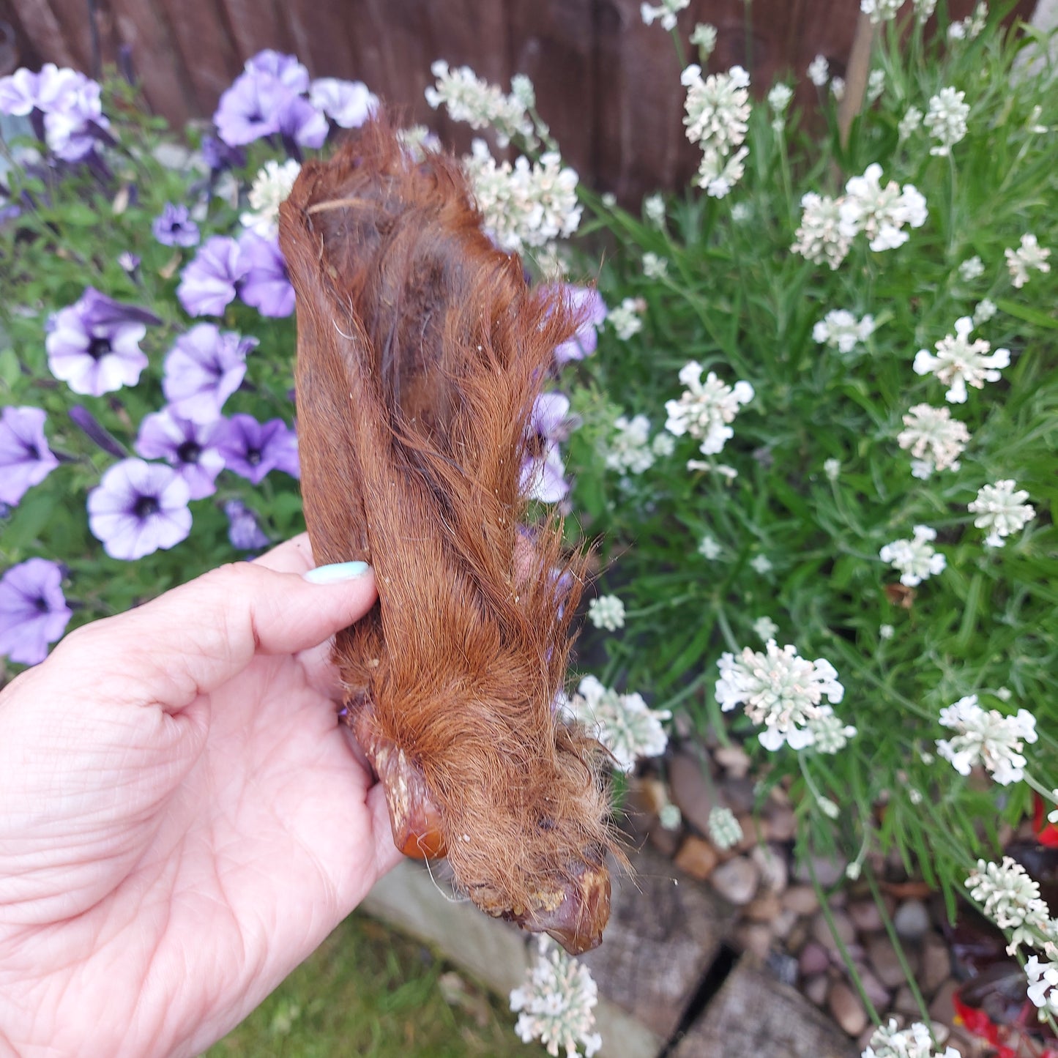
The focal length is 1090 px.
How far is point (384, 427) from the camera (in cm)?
26.5
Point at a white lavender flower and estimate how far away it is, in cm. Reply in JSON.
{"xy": [777, 691], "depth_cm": 26.9}
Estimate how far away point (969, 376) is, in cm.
27.9
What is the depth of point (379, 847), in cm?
32.0
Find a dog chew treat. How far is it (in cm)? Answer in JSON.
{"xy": [444, 529], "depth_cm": 26.4}
